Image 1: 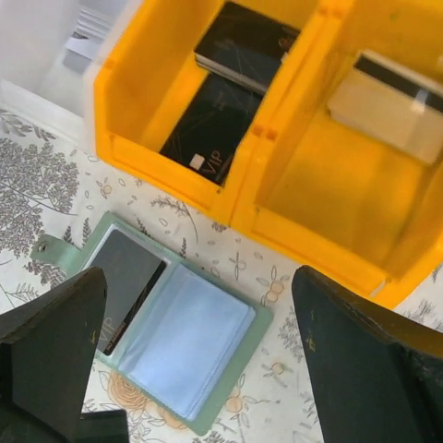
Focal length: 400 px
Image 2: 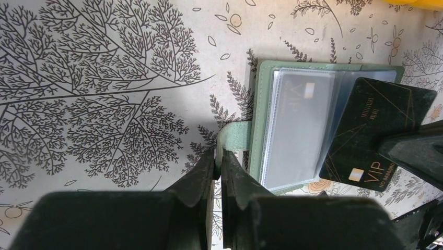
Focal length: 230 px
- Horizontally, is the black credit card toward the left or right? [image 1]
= left
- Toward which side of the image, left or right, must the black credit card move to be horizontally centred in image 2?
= left
